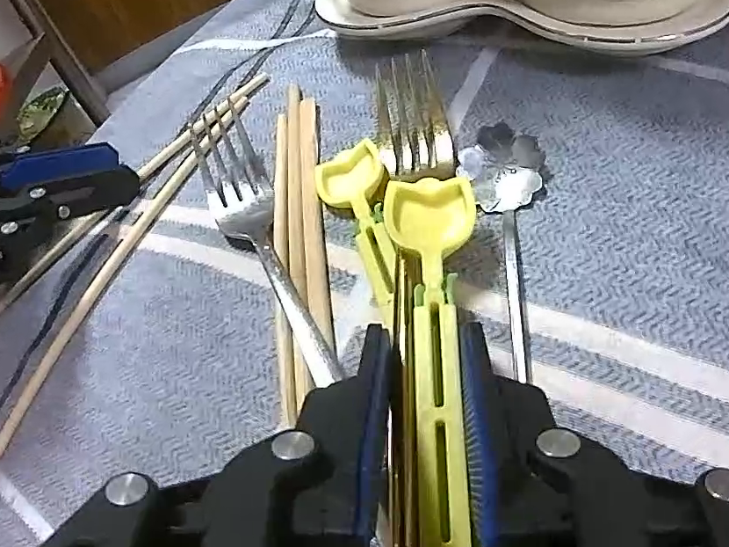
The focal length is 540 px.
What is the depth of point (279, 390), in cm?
14.1
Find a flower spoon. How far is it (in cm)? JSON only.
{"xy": [508, 167], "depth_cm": 16.8}
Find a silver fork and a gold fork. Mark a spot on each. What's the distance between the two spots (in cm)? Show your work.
Silver fork: pixel (242, 198), depth ≈ 19.4 cm
Gold fork: pixel (416, 127), depth ≈ 17.7 cm
Offset in the image plane ≈ 6.9 cm
Depth offset = 19.4 - 17.7 = 1.7 cm
Distance = √(offset in the image plane² + depth offset²) = √(6.9² + 1.7²) = 7.1 cm
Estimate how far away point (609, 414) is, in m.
0.113
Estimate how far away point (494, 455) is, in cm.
7.7
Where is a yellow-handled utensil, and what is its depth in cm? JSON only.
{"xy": [426, 207], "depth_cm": 14.7}
